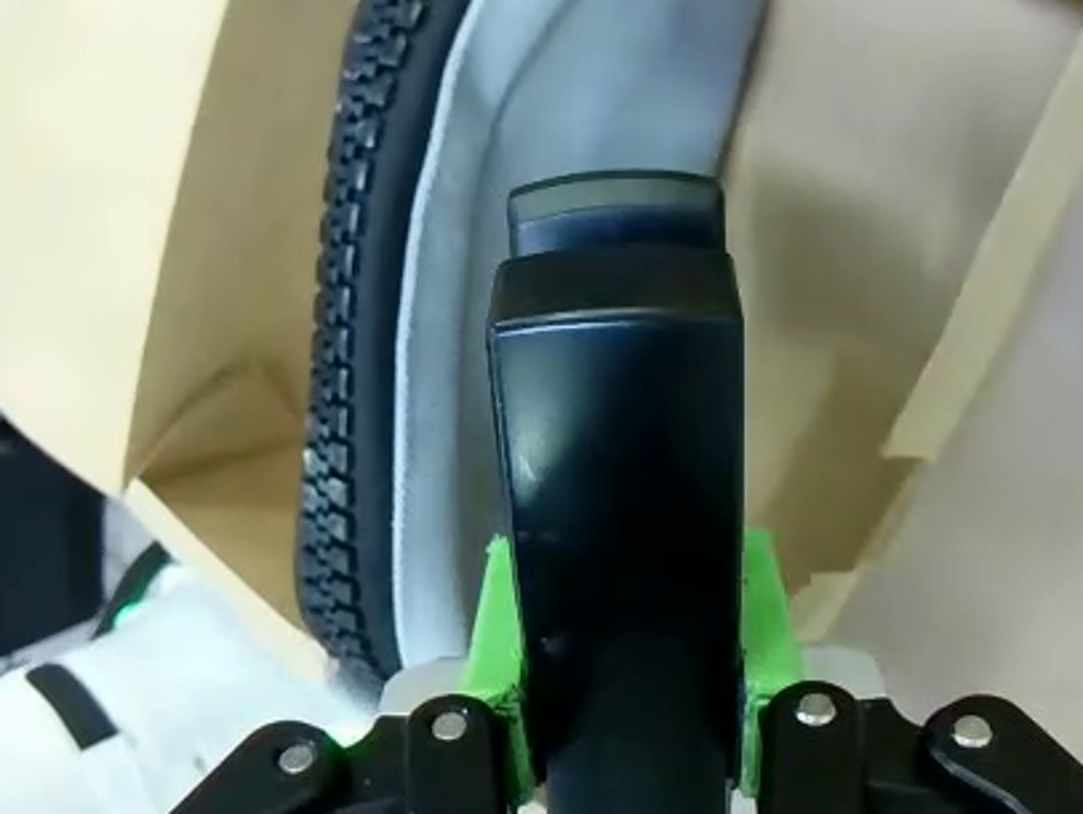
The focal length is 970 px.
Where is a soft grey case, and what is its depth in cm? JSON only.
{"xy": [577, 100], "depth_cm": 19.9}
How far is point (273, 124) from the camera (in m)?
0.253
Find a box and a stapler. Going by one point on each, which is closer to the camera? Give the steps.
Box: pixel (1004, 313), depth: about 16.2 cm
Stapler: pixel (617, 473), depth: about 10.5 cm
Compare the depths: 10.5 < 16.2
Closer: stapler
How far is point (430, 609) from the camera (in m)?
0.206
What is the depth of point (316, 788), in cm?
9.6
